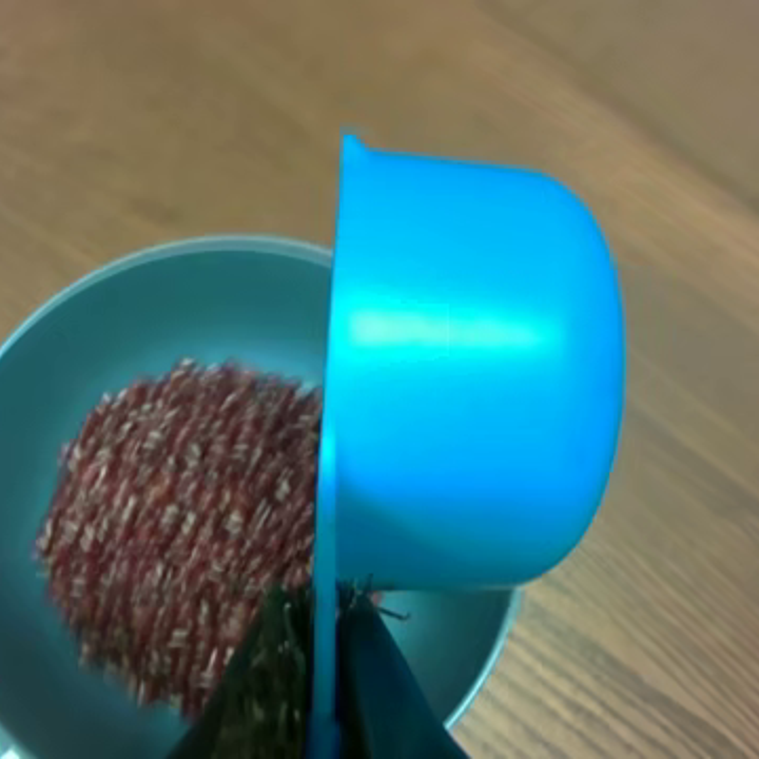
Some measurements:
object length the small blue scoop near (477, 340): 7.0 centimeters.
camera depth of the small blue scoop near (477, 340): 9.7 centimeters.
